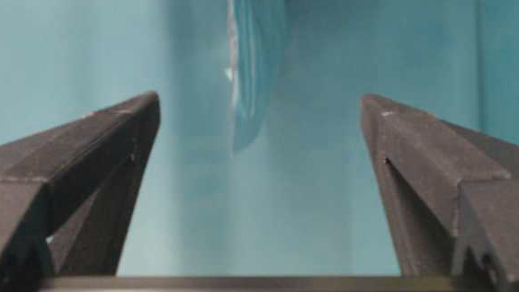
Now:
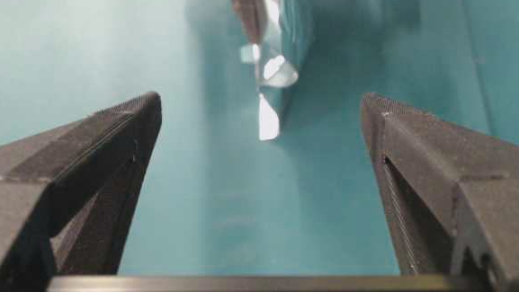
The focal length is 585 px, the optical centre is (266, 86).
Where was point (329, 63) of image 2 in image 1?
[313, 0]
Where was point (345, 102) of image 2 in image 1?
[327, 47]
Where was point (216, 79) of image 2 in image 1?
[183, 15]
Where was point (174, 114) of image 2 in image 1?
[136, 55]
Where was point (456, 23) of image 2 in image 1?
out of view
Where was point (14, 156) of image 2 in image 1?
on the gripper
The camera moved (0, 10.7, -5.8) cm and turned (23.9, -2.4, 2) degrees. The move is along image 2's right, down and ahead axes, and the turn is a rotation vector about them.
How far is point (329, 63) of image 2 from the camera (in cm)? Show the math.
In image 1: (313, 0)
Lens distortion: small
Without the rotation = (313, 0) rotated by (-23.9, 2.4, -2) degrees = (341, 247)
Shift in y = 247 - 63 = 184 px
Pixels from centre = 247 - 86 = 161 px
Depth = (focal length × move down - pixels from centre × move ahead) / shift = (585 × 10.7 - 161 × (-5.8)) / 184 = (6259.5 - (-933.8)) / 184 = 7193.3 / 184 = 39.1 cm
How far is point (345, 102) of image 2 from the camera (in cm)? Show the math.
In image 1: (327, 47)
Lens distortion: small
Without the rotation = (327, 47) rotated by (-23.9, 2.4, -2) degrees = (360, 298)
Shift in y = 298 - 102 = 196 px
Pixels from centre = 298 - 86 = 212 px
Depth = (focal length × move down - pixels from centre × move ahead) / shift = (585 × 10.7 - 212 × (-5.8)) / 196 = (6259.5 - (-1229.6)) / 196 = 7489.1 / 196 = 38.2 cm
